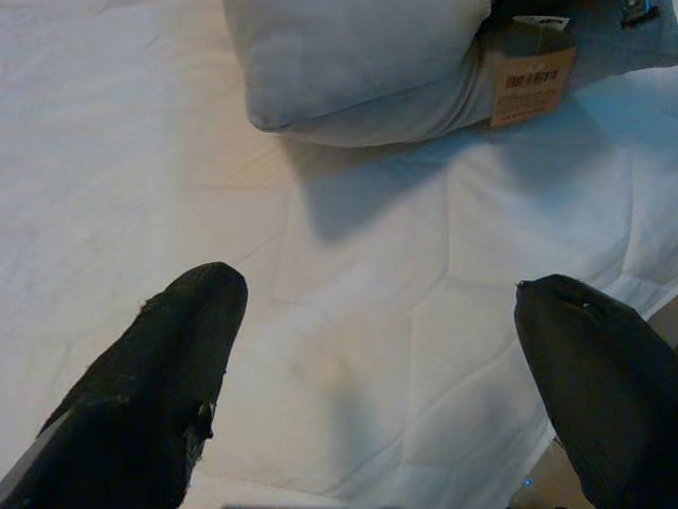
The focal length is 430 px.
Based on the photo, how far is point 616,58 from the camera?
0.24 m

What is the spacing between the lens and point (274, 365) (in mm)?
269

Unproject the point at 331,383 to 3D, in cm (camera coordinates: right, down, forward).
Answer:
(-0.8, 7.5, 26.2)

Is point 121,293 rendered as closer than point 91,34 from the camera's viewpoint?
Yes

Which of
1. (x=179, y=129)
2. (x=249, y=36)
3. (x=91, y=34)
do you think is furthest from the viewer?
(x=91, y=34)

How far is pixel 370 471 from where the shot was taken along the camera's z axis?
252 mm

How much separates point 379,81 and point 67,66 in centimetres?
41.5

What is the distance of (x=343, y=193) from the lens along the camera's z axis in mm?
313

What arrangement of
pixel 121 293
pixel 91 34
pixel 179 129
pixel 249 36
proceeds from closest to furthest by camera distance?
pixel 249 36 < pixel 121 293 < pixel 179 129 < pixel 91 34

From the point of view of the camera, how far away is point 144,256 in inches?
12.72

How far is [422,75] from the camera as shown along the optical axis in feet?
0.74

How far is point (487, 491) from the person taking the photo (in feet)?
0.89

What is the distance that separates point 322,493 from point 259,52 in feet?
0.79

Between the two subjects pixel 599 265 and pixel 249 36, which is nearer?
pixel 249 36

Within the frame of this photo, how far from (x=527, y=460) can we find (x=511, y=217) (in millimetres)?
154

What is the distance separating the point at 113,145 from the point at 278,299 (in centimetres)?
23.1

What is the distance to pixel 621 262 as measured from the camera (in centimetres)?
28.9

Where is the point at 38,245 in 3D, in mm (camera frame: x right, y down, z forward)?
(-248, -11, 350)

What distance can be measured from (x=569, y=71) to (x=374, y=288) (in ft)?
0.56

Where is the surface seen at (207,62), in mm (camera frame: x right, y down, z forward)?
(-132, -189, 415)

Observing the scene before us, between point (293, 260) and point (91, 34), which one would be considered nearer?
point (293, 260)

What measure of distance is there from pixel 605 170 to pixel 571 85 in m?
0.07

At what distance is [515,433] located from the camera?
0.901 ft
